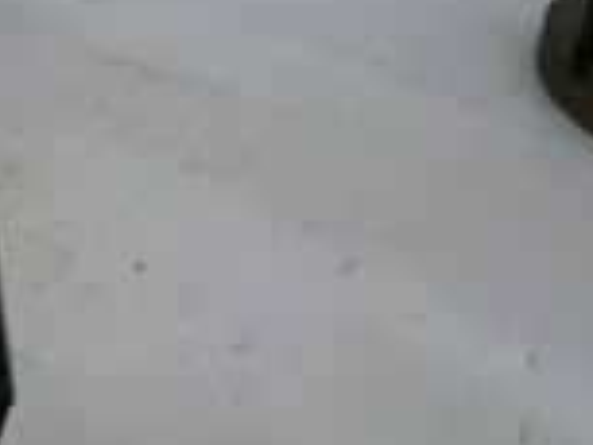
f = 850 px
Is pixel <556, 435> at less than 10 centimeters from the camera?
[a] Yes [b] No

[b]

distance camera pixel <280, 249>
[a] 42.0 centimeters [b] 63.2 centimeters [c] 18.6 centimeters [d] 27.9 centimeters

[c]

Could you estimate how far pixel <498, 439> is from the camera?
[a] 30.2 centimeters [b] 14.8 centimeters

[b]

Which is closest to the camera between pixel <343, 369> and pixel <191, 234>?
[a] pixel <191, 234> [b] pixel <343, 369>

[b]

